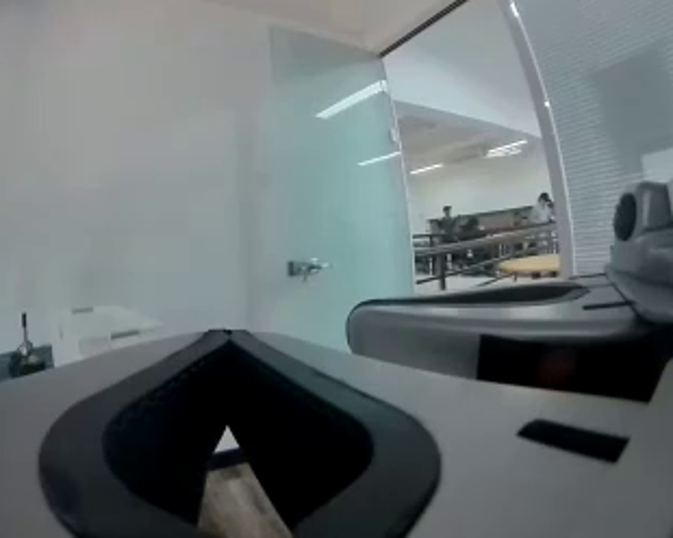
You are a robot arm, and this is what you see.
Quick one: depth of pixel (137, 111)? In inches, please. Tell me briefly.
Pixel (137, 111) lies at roughly 46.9 in from the camera.

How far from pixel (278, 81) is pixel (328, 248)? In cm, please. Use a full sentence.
The segment joining pixel (328, 248) and pixel (278, 81) has a length of 95.1 cm.

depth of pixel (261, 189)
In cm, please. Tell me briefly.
Along the camera's viewing axis, pixel (261, 189) is 162.2 cm out.

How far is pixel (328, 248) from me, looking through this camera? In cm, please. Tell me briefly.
The depth of pixel (328, 248) is 181.4 cm.

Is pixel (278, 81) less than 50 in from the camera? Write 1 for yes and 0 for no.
0

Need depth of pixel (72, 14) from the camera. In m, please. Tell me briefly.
Measured from the camera, pixel (72, 14) is 0.899 m away.

